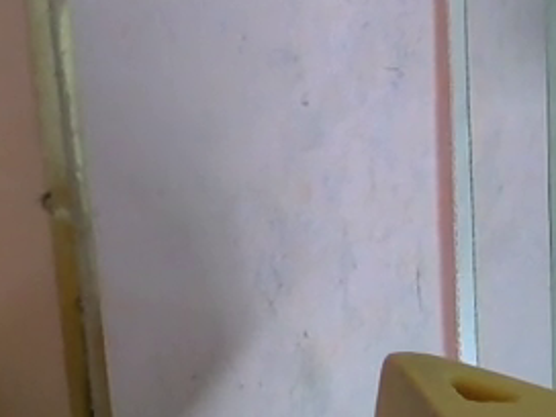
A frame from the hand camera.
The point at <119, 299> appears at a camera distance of 84 millimeters.
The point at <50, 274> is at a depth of 78 millimeters.
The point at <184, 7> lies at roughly 87 millimeters from the camera.
